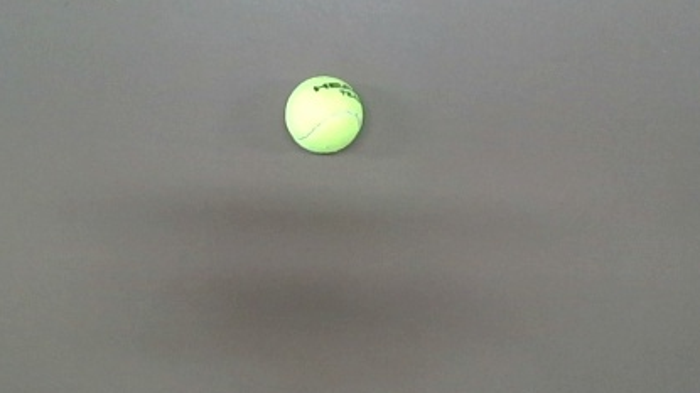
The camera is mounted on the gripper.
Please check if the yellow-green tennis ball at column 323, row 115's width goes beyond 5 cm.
yes
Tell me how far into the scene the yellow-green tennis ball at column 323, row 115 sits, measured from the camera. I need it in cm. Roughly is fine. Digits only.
54
